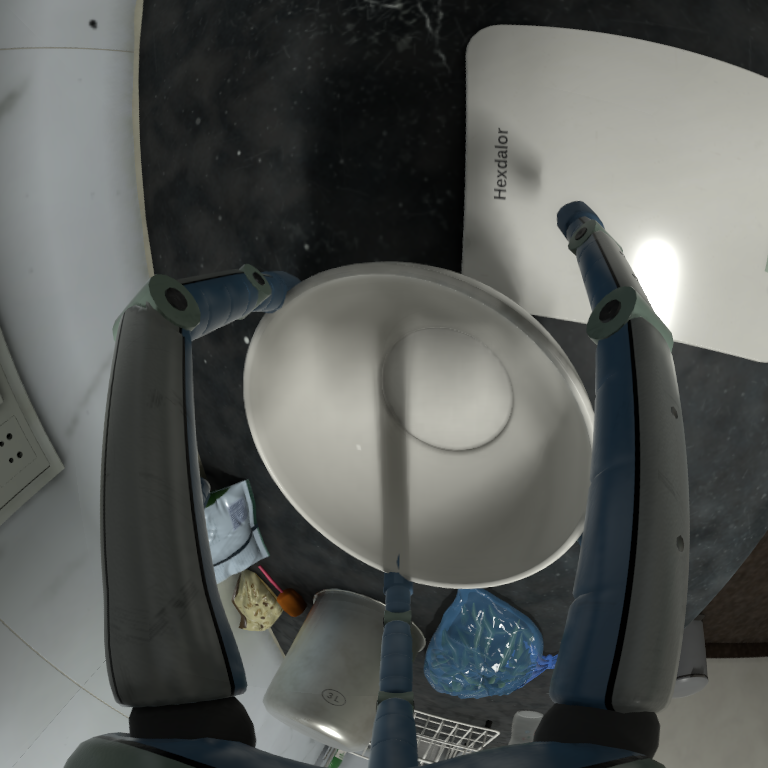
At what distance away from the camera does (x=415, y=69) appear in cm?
18.8

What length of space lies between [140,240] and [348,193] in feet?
0.757

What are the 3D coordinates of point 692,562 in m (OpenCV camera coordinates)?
(0.282, 0.163, 0.261)

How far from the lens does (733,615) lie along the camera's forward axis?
119.2 cm

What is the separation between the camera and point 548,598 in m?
0.344

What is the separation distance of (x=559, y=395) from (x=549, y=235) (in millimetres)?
102

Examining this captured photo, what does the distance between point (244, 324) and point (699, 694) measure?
96.59 inches

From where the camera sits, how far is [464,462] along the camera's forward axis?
0.202m

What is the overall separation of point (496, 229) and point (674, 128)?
12.0 centimetres

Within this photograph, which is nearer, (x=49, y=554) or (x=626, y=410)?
(x=626, y=410)

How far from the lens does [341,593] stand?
47.1cm

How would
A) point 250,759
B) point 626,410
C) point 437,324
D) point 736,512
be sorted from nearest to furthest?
point 250,759
point 626,410
point 437,324
point 736,512

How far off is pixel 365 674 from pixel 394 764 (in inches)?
15.10

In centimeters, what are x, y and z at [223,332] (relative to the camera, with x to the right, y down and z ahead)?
(-14.7, -4.7, 34.3)

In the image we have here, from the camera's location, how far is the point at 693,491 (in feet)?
0.776

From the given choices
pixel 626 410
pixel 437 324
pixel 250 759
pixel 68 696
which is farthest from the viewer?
pixel 68 696

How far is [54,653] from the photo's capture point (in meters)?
0.245

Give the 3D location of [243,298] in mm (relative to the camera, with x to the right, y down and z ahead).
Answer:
(-37, -23, 100)

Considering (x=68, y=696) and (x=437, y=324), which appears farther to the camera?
(x=68, y=696)

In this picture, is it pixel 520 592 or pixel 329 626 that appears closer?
pixel 520 592

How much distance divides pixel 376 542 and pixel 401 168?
21.8cm

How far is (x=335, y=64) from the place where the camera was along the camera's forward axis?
201 millimetres

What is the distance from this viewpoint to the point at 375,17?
0.176 meters
